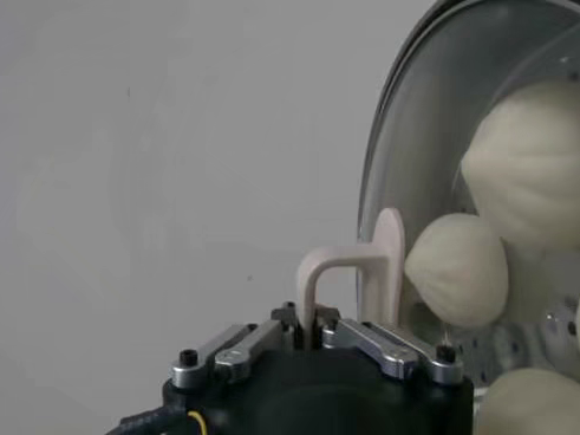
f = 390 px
<question>I want to know how far the cover at [399, 177] is from the camera. Give it in cm. Reply in plain English.</question>
<answer>The cover at [399, 177] has a depth from the camera of 29.4 cm.</answer>
<question>I want to know how far pixel [423, 273] is from the camera. Give it in cm. Reply in plain English.</question>
<answer>Pixel [423, 273] has a depth from the camera of 25.9 cm.</answer>
<question>I want to know how far pixel [453, 225] is from the camera. Give it in cm. Reply in plain English.</question>
<answer>Pixel [453, 225] has a depth from the camera of 25.9 cm.</answer>
<question>I want to know how far pixel [183, 166] is from the camera. Give it in cm. Reply in plain English.</question>
<answer>Pixel [183, 166] has a depth from the camera of 47.0 cm.</answer>
<question>I want to know how far pixel [332, 244] is from the camera. Give it in cm. Reply in plain English.</question>
<answer>Pixel [332, 244] has a depth from the camera of 49.5 cm.</answer>
<question>I want to know how far pixel [464, 161] is from the camera. Give it in cm. Reply in plain English.</question>
<answer>Pixel [464, 161] has a depth from the camera of 19.0 cm.</answer>
